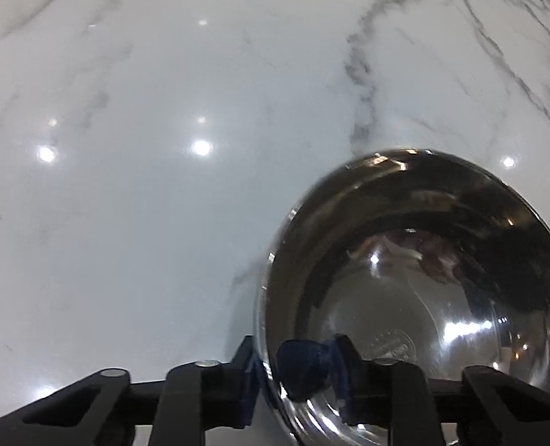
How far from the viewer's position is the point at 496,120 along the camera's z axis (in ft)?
0.92

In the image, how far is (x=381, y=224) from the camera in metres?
0.17

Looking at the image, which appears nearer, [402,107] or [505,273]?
[505,273]

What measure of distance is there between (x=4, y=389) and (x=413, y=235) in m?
0.19

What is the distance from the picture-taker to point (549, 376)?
0.15 metres

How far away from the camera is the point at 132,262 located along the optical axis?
189mm

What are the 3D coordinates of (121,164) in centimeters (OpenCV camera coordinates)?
(-7.8, -3.0, 20.8)

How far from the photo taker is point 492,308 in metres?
0.18

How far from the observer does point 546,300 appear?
162 mm

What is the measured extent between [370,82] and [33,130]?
206 mm

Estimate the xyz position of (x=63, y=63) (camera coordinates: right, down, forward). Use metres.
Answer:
(-0.129, -0.098, 0.228)

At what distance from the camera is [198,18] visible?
262 millimetres

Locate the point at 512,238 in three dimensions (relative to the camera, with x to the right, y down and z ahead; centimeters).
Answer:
(10.0, 0.5, 16.3)

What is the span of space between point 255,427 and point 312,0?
0.28 m

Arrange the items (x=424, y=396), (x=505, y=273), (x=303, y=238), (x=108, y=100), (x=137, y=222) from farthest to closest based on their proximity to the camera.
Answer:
(x=108, y=100)
(x=137, y=222)
(x=505, y=273)
(x=303, y=238)
(x=424, y=396)

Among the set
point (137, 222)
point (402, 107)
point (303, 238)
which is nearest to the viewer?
point (303, 238)

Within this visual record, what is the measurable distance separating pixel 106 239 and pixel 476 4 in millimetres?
388

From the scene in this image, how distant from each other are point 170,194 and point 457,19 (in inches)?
11.62

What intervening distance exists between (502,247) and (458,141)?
11.6 centimetres

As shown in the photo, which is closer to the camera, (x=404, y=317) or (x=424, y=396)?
(x=424, y=396)

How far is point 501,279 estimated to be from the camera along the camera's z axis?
0.17m

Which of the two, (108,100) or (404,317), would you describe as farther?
(108,100)

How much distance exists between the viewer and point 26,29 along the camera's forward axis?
23.6 centimetres
